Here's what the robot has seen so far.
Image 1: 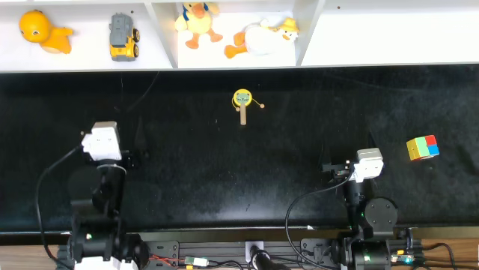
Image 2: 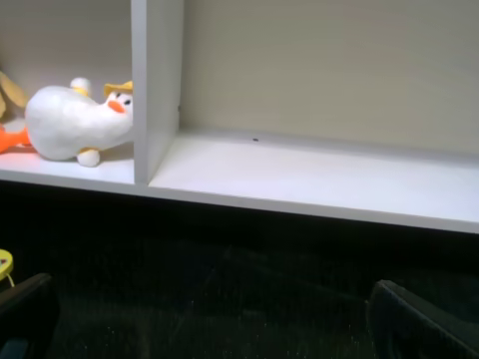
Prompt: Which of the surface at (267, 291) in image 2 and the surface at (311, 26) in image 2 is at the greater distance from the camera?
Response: the surface at (311, 26) in image 2

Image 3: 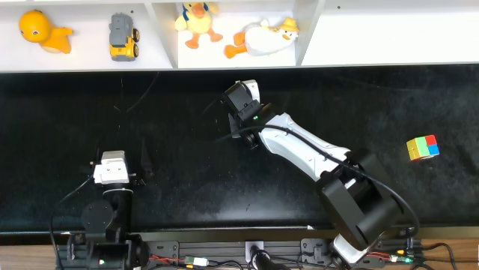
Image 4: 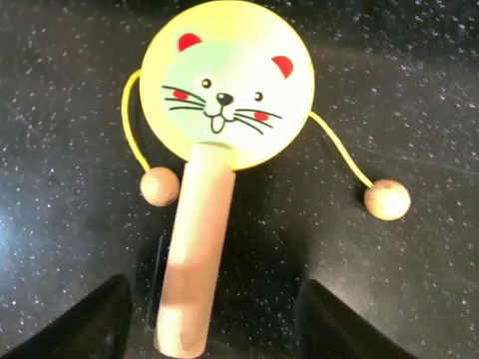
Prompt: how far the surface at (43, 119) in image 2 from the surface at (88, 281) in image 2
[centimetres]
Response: 16 centimeters

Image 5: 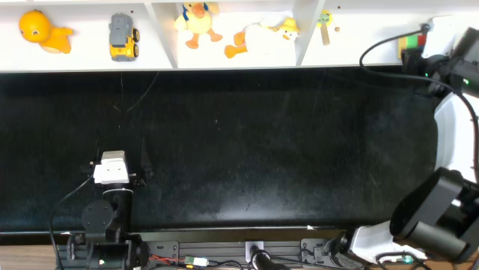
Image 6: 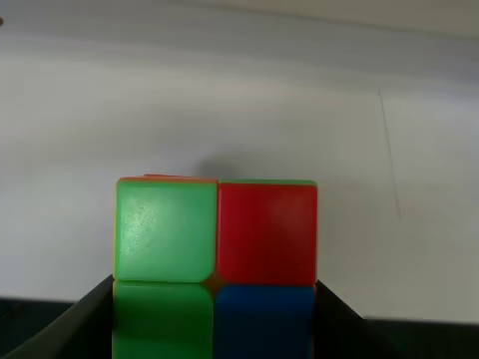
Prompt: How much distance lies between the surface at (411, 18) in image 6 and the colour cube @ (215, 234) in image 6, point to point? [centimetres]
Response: 28 centimeters

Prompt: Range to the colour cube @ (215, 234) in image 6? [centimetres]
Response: 8 centimeters

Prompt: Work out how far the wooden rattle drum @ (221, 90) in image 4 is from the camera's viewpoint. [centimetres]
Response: 10 centimeters

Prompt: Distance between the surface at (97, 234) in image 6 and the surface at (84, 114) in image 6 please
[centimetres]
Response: 8 centimeters

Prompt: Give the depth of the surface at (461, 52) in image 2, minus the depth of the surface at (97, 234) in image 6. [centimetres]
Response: 27 centimeters

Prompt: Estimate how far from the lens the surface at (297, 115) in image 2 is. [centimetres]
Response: 48 centimeters

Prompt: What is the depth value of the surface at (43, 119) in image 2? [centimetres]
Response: 29 centimeters

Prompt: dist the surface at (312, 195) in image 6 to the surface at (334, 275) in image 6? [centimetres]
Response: 13 centimeters

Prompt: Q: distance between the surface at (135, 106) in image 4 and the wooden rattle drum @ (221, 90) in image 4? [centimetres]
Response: 3 centimeters

